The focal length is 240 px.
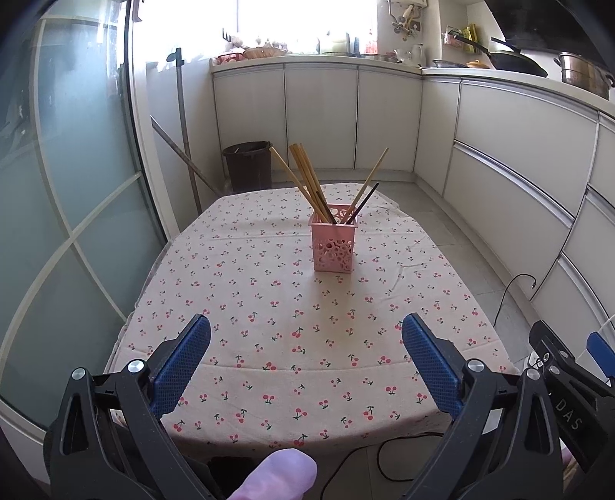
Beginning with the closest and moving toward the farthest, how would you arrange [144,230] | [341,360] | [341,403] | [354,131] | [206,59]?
[341,403], [341,360], [144,230], [206,59], [354,131]

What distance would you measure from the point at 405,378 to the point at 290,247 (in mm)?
326

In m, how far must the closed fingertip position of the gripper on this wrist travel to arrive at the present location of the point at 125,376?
0.098

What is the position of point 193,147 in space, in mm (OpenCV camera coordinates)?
(-503, -460, 896)

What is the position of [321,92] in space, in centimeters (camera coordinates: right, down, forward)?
(7.6, -85.2, 106.9)

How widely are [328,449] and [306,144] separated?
53.12 inches

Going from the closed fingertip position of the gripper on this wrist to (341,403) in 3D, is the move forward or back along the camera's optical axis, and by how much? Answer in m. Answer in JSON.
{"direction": "forward", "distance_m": 0.107}

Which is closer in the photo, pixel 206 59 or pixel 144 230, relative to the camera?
pixel 144 230

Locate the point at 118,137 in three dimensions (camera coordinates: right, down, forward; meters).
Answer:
(-0.382, -0.231, 0.324)

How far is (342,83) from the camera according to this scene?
3.394 feet

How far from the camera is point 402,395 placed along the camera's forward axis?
0.236 meters

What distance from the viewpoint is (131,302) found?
36.7 cm

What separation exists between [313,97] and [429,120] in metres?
0.658

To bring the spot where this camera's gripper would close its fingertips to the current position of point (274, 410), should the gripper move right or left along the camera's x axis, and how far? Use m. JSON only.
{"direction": "left", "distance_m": 0.039}

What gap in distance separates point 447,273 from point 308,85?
3.789 feet

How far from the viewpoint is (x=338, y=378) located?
26.4cm

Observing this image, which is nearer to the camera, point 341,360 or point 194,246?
point 341,360

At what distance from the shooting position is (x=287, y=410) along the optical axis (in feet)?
0.759

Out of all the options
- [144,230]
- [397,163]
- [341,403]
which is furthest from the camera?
[397,163]

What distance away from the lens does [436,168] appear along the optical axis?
1.089m

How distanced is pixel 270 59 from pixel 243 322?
1256 mm

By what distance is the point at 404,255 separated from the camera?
0.449m

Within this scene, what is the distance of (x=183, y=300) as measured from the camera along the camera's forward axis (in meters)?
0.367

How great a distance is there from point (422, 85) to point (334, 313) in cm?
140.0

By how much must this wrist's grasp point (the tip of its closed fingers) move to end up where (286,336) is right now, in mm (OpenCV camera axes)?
(-29, 84, 186)

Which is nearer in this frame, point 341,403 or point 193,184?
point 341,403

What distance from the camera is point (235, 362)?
0.282 metres
